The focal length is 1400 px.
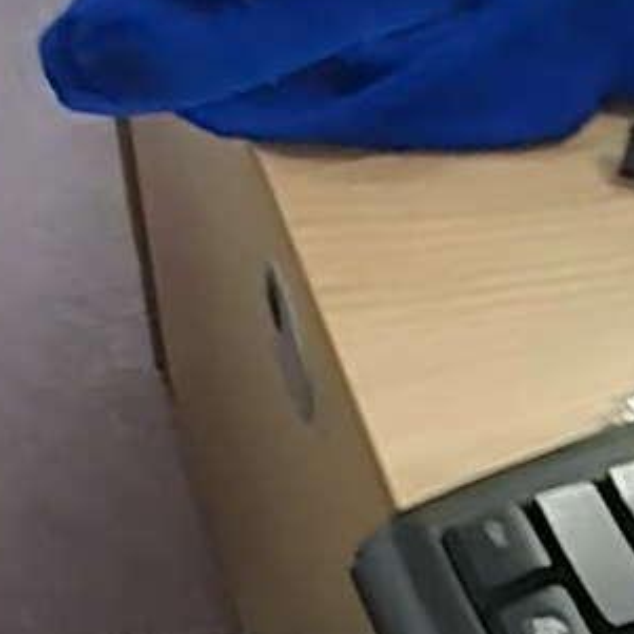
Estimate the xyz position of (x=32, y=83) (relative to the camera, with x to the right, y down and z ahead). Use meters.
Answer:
(-0.322, -0.266, 1.615)

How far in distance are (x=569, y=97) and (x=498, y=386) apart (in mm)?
114

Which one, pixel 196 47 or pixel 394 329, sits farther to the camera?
pixel 196 47

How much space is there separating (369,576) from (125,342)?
108.2cm

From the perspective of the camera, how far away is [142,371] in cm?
136.3

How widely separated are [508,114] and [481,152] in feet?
0.048

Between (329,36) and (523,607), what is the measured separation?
220mm

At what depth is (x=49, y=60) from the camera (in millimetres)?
466

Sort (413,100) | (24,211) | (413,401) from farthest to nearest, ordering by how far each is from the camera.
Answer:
(24,211)
(413,100)
(413,401)

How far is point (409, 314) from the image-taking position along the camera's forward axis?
400 millimetres

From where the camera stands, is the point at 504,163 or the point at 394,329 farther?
the point at 504,163

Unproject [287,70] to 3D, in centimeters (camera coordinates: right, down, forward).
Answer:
(-0.9, -8.0, 45.6)

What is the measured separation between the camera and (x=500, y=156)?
442 millimetres

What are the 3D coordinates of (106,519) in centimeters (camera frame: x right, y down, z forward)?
(-18.4, 17.7, 124.8)

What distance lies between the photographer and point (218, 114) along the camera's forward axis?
461mm

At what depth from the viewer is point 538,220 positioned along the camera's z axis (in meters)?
0.423

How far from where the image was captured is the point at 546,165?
0.439m

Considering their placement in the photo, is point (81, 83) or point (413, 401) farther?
point (81, 83)

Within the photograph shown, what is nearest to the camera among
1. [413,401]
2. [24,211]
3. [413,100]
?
[413,401]

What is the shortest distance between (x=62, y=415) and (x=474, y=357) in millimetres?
1001

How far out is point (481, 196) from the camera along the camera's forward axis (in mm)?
430

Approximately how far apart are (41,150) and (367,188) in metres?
1.186

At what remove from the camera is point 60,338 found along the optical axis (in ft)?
4.627
